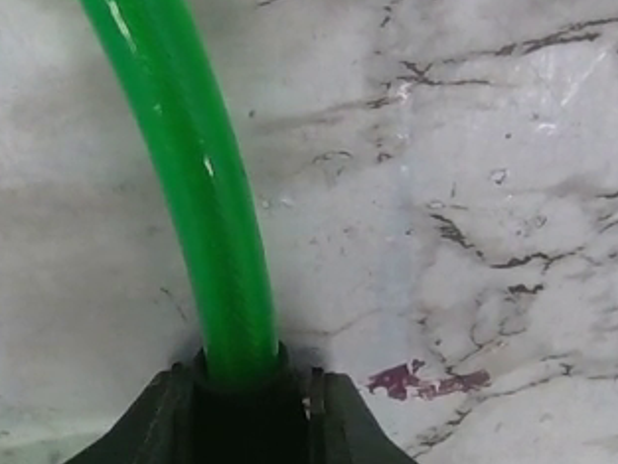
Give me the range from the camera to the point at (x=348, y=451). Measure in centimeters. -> 10.1 centimeters
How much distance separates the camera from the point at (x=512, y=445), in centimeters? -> 16.9 centimeters
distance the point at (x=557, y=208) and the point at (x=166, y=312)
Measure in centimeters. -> 7.4 centimeters
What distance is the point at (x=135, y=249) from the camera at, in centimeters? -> 13.5 centimeters
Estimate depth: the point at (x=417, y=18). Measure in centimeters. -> 12.3 centimeters
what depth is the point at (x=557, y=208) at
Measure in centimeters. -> 14.3 centimeters
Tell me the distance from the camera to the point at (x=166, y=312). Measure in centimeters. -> 14.2 centimeters
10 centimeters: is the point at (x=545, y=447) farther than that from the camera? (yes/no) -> yes
